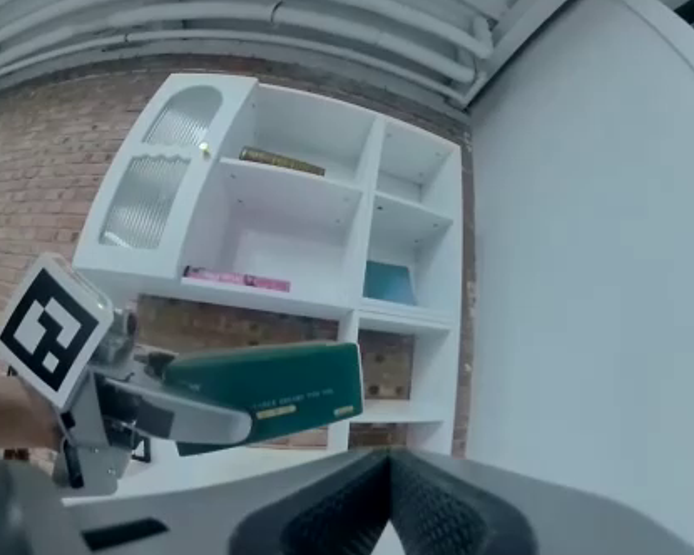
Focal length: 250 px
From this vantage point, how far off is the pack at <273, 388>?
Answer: 0.175 meters
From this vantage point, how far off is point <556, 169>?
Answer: 0.732 meters
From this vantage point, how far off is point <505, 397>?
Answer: 0.741 meters
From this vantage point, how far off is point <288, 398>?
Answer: 0.179 meters
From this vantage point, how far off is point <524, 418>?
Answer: 0.635 meters
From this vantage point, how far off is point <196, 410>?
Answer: 0.134 meters
